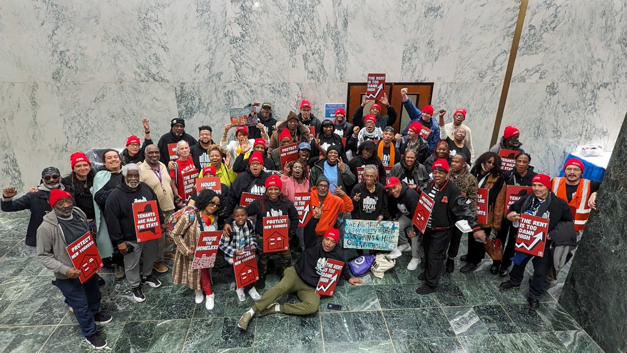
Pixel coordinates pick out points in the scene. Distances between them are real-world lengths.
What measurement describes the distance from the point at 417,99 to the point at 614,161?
5.62m

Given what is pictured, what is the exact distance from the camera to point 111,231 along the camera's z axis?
4.97 m

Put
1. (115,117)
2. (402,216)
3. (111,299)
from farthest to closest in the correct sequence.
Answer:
(115,117) > (402,216) > (111,299)

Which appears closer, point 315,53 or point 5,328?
point 5,328

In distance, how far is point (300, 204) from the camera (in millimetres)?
5656

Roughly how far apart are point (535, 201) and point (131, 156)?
7.11 metres

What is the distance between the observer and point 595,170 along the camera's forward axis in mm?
9383

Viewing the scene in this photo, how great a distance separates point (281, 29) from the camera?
8859 millimetres

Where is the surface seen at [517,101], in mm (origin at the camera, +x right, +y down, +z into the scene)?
(6133, -2267, 9812)

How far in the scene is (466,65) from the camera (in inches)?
373

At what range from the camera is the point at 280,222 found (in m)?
5.28

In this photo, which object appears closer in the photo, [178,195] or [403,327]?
[403,327]

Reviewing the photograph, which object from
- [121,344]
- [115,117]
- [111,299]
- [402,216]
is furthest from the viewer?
[115,117]

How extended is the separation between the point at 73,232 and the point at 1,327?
7.65 feet

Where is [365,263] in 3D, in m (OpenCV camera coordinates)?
(0.97, 1.63, 6.07)

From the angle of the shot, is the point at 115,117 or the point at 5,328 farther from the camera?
the point at 115,117

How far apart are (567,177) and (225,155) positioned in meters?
6.25

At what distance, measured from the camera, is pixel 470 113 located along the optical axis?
9.87 m

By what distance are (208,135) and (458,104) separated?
731 cm

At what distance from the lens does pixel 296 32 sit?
8914 millimetres

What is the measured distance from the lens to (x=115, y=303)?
17.4 ft

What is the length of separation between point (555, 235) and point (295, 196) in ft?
13.3

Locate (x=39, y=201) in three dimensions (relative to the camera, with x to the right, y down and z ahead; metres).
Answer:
(-4.02, 0.36, 4.79)
